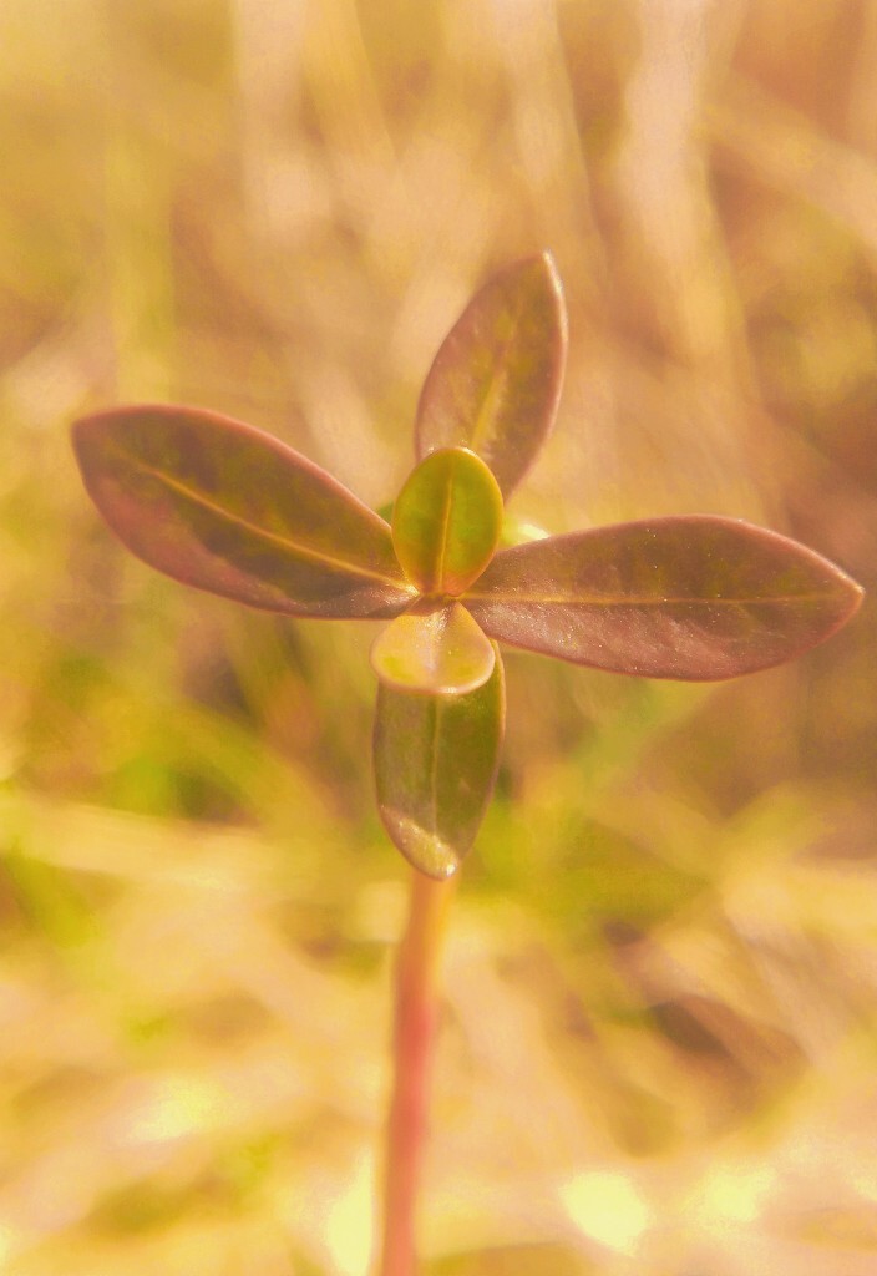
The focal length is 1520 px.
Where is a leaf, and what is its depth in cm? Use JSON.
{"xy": [667, 598], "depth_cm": 7.6}
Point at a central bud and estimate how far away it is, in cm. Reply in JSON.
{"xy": [447, 522], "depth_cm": 7.7}
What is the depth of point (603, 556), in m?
0.077
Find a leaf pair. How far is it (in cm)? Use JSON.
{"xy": [456, 561], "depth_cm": 7.8}
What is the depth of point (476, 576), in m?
0.079
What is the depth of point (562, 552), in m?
0.079
